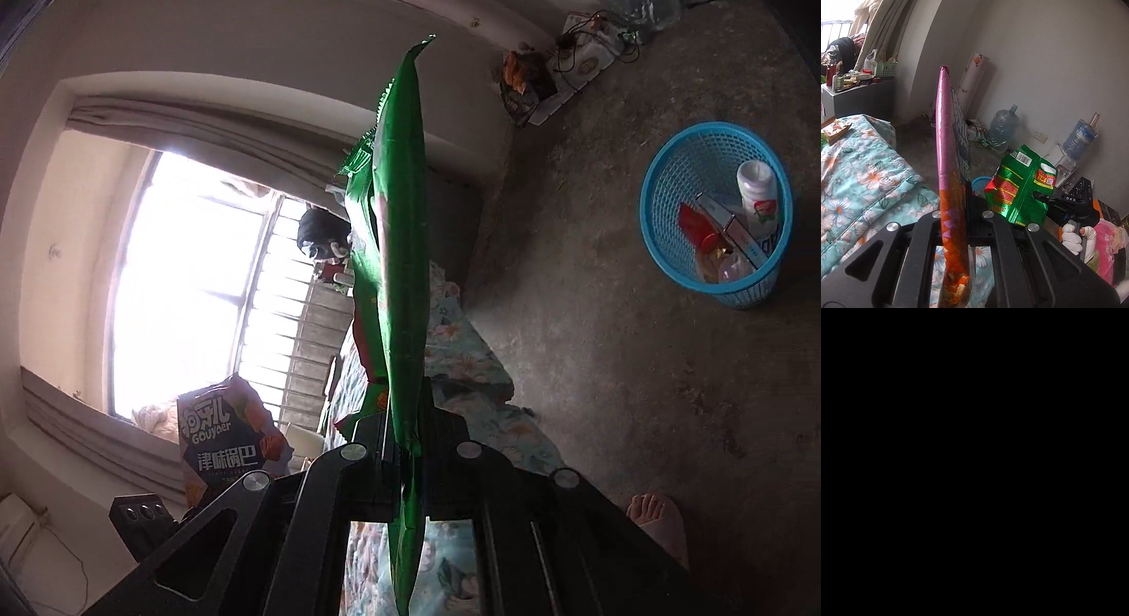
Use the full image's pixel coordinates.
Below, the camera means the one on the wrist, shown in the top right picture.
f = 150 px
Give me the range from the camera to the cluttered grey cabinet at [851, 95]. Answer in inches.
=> 24.7 inches, roughly.
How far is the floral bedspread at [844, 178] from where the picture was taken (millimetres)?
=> About 199 millimetres from the camera.
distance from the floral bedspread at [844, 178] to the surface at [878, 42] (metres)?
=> approx 1.265 metres
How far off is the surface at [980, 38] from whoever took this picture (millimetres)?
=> 1205 millimetres or so.
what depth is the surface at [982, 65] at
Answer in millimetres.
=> Close to 1186 millimetres.
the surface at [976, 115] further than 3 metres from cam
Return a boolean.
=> false
